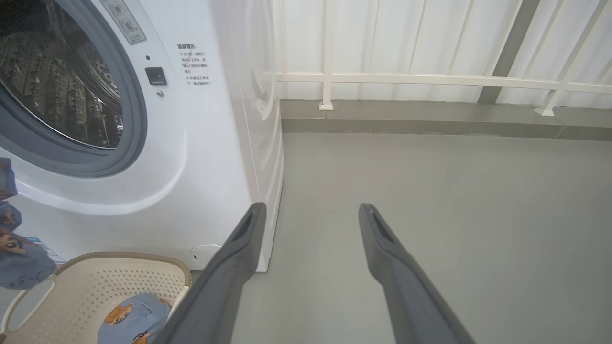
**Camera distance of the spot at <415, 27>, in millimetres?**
Its depth is about 1047 mm.

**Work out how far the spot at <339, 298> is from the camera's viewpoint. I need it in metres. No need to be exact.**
Around 0.53 m.

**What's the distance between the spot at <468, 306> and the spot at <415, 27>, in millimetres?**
Roughly 1144 mm.

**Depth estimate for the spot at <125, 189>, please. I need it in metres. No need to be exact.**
About 0.42 m.

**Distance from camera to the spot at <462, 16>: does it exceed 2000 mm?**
no

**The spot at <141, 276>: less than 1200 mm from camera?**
yes

